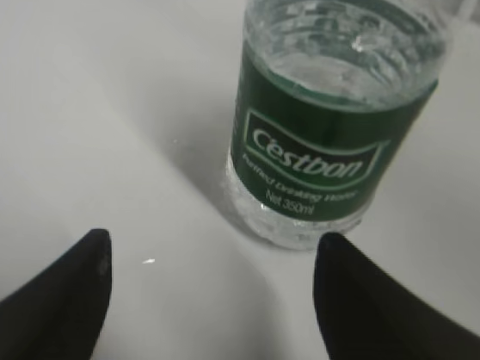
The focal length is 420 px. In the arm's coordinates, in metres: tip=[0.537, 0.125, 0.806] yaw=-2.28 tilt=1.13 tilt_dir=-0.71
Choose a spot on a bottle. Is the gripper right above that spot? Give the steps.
Bottle: pixel (330, 118)
Where the gripper would land: (216, 311)
Gap right in the image ≈ 0.029 m
Gap up in the image ≈ 0.020 m
Image right, in the arm's axes = (cos(yaw), sin(yaw)) = (cos(-2.28), sin(-2.28)) = (-0.651, -0.759)
Image up, in the arm's axes = (-sin(yaw), cos(yaw)) = (0.759, -0.651)
Move = gap right × image right + gap up × image up = 0.029 × (-0.651, -0.759) + 0.020 × (0.759, -0.651) = (-0.004, -0.035) m
Goal = tip + move = (0.537, 0.125) + (-0.004, -0.035) = (0.533, 0.090) m
Length of the move = √((-0.004)² + (-0.035)²) = 0.035 m
Lined up (within 0.02 m)? 0.035 ≥ 0.02, so no
